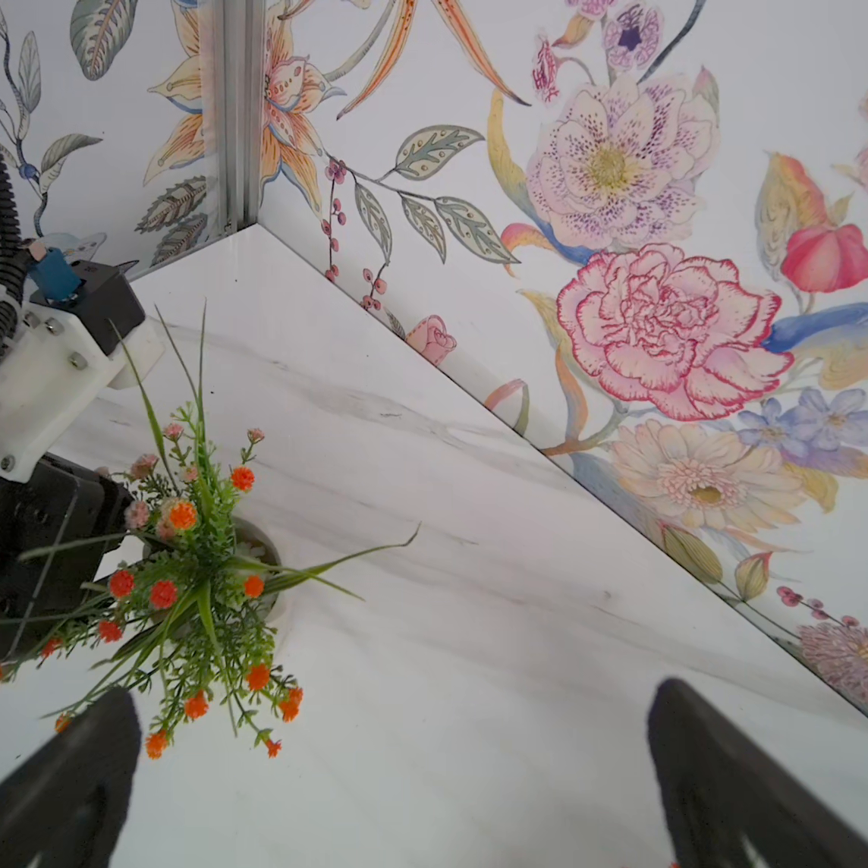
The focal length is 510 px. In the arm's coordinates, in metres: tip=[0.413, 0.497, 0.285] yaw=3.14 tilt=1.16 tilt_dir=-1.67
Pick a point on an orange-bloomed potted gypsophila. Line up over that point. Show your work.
Orange-bloomed potted gypsophila: at (193, 599)
Going straight down, the gripper lands at: (284, 829)
Error right in the image ≈ -0.058 m
Error up in the image ≈ 0.063 m
Image right, in the arm's axes = (cos(yaw), sin(yaw)) = (cos(3.14), sin(3.14)) = (-1.000, 0.002)
Image up, in the arm's axes = (-sin(yaw), cos(yaw)) = (-0.002, -1.000)
Move = error right × image right + error up × image up = -0.058 × (-1.000, 0.002) + 0.063 × (-0.002, -1.000) = (0.058, -0.063) m
Goal = tip + move = (0.413, 0.497) + (0.058, -0.063) = (0.471, 0.434) m
Length of the move = √(0.058² + (-0.063)²) = 0.086 m
Already lined up (within 0.02 m)? 0.086 ≥ 0.02, so no
